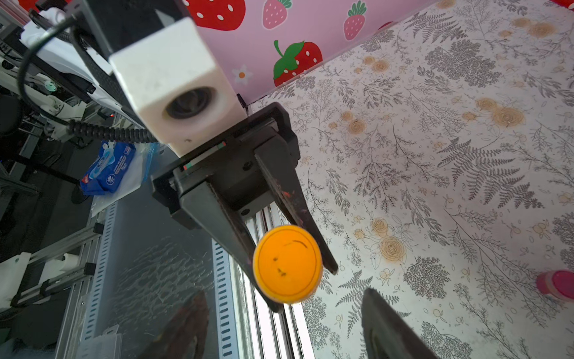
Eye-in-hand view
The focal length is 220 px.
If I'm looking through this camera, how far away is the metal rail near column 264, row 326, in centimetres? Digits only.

40.3

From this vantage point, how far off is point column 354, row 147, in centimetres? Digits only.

49.8

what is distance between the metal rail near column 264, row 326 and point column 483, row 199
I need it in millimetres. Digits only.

427

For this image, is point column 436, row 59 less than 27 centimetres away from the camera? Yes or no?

no

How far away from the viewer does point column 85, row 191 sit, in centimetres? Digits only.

70.7

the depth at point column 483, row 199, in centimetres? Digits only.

37.3

